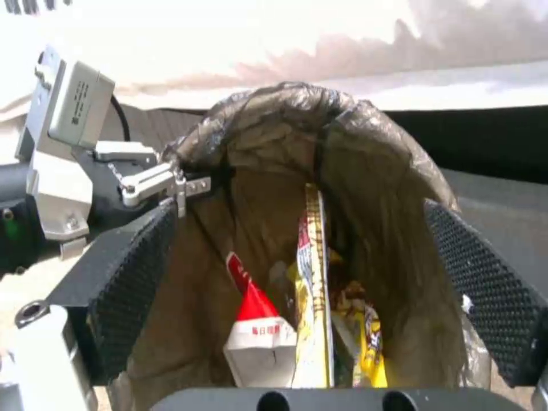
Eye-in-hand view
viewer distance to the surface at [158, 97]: 0.61 meters
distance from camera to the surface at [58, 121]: 0.16 meters
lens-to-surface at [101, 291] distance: 0.07 meters
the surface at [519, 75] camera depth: 0.31 meters
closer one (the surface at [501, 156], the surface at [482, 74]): The surface at [482, 74]
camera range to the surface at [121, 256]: 0.08 meters
